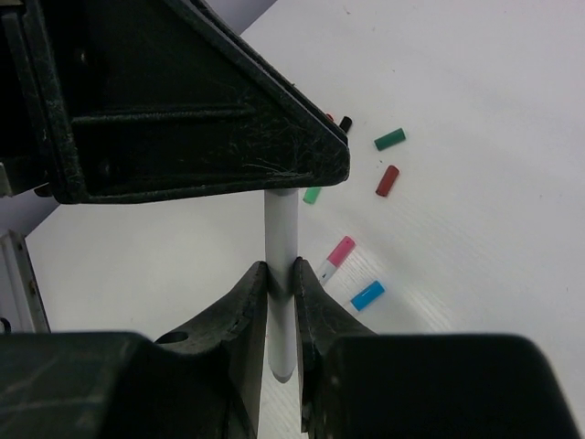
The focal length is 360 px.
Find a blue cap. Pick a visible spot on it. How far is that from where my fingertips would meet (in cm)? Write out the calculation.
Where the fingertips would meet: pixel (281, 268), depth ≈ 14.9 cm
Blue cap: pixel (372, 292), depth ≈ 31.6 cm
Forward = object depth - fingertip depth = 31.6 - 14.9 = 16.7 cm
Right of the fingertips ≈ 7.4 cm
Down from the fingertips ≈ 4.2 cm
Straight-line distance = √(forward² + right² + down²) = √(16.7² + 7.4² + 4.2²) = 18.7 cm
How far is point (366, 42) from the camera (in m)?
0.438
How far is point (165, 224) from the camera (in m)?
0.443
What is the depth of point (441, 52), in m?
0.392
